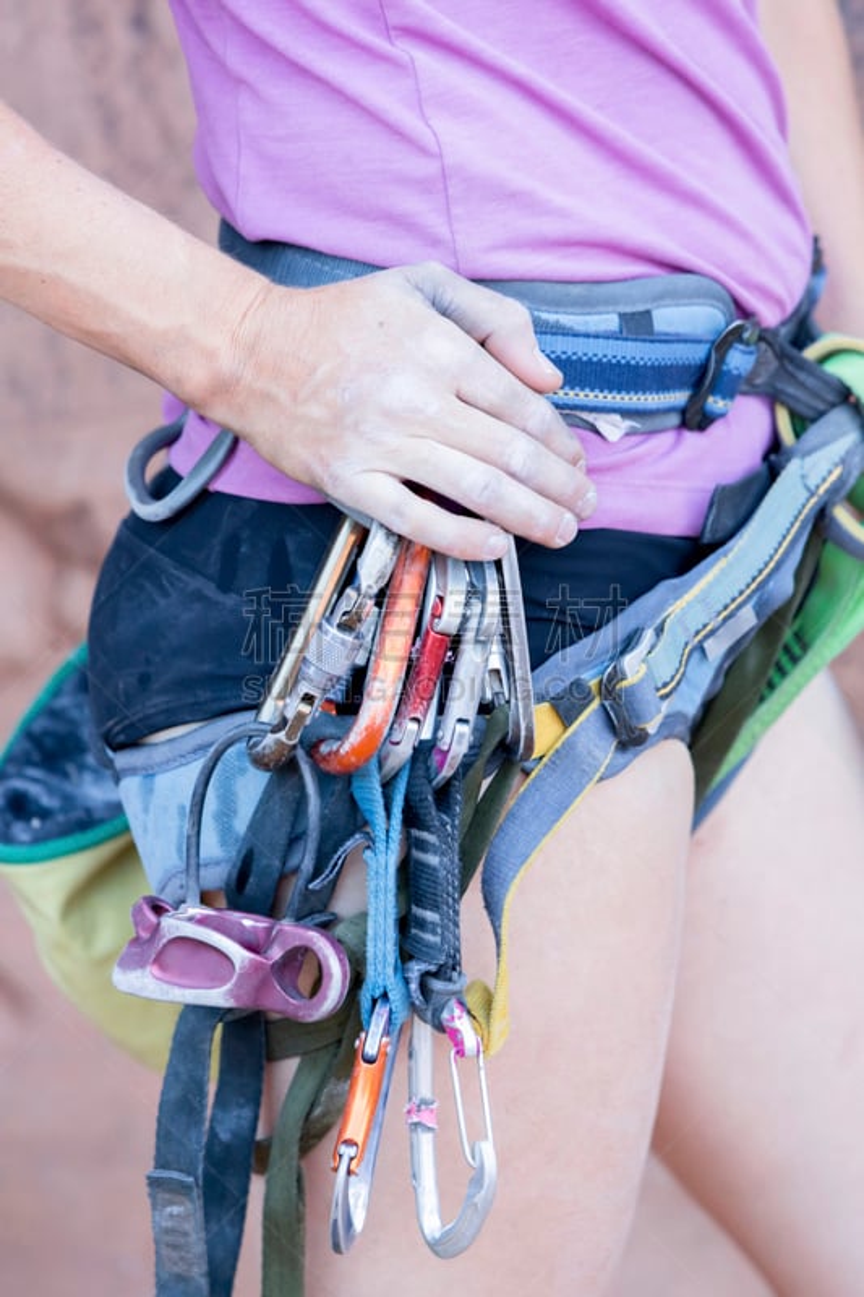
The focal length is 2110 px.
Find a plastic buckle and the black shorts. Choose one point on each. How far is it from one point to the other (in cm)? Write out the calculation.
Plastic buckle: at (714, 370), depth: about 86.9 cm
Black shorts: at (255, 597), depth: about 84.4 cm
Offset in the image plane: about 20.9 cm
Depth offset = 86.9 - 84.4 = 2.5 cm
Straight-line distance = sqrt(offset in the image plane^2 + depth offset^2) = sqrt(20.9^2 + 2.5^2) = 21.0 cm
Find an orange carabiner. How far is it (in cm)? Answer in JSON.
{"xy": [363, 1129], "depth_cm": 79.4}
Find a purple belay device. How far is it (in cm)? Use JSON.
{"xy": [232, 962], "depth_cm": 79.8}
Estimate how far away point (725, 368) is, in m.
0.873
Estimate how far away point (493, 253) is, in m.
0.830
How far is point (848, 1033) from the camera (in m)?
1.046
